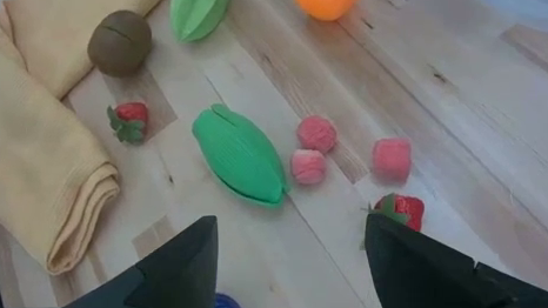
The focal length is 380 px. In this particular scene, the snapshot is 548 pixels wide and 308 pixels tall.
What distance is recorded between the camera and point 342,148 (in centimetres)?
29.9

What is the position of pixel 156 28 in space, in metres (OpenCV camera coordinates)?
(-0.122, -0.130, 0.396)

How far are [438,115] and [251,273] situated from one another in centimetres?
18.1

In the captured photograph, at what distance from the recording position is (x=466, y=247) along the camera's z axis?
0.833 feet

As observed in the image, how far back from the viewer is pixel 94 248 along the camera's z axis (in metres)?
0.328

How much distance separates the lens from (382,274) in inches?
3.73

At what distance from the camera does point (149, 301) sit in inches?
2.33

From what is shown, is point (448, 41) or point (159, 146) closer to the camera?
point (448, 41)

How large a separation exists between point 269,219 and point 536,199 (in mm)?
179

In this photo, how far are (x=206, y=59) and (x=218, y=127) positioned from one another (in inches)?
4.26

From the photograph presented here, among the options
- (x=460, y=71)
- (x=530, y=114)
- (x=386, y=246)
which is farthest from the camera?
(x=460, y=71)

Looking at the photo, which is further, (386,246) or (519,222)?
(519,222)

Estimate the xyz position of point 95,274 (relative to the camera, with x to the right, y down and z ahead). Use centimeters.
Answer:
(-15.3, 10.4, 31.9)

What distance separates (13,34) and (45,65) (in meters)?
0.081

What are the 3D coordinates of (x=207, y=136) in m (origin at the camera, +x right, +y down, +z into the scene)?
(-0.050, -0.013, 0.287)

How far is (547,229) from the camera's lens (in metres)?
0.245

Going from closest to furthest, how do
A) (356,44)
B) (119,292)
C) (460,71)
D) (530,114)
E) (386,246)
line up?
1. (119,292)
2. (386,246)
3. (530,114)
4. (460,71)
5. (356,44)

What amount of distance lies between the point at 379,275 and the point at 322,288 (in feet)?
0.602

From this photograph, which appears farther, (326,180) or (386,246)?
(326,180)

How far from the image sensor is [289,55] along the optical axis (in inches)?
13.41

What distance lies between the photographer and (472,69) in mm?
293

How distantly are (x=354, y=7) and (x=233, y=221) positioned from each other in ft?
0.692

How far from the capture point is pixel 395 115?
296 millimetres
